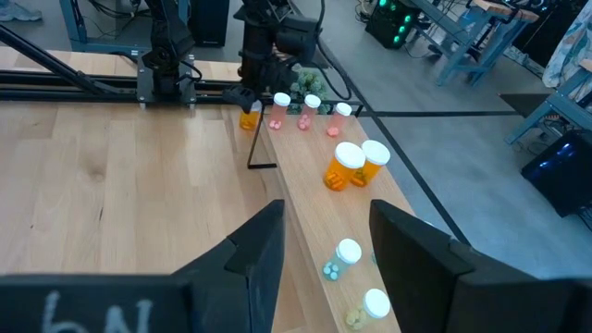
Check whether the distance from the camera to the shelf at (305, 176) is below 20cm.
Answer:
nope
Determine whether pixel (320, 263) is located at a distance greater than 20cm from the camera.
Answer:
yep
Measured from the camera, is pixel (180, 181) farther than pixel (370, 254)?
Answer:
yep
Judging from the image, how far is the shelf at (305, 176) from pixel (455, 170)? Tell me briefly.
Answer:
roughly 214.1cm
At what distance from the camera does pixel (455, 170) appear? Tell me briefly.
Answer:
Looks like 224.8cm.
